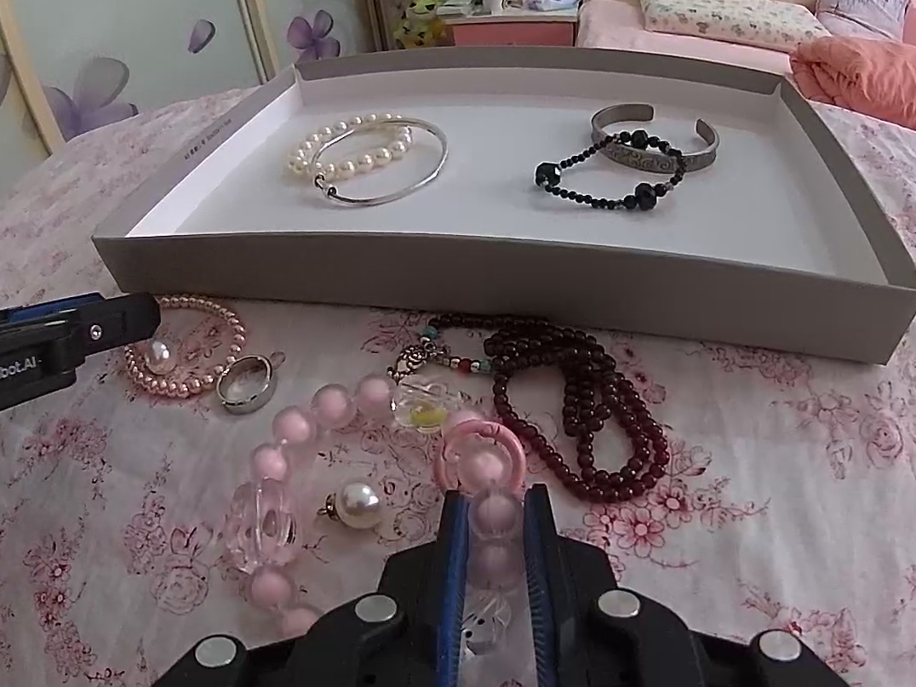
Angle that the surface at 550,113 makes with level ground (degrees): 3
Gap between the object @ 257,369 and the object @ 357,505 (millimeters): 46
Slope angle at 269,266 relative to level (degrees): 87
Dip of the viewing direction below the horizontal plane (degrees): 47
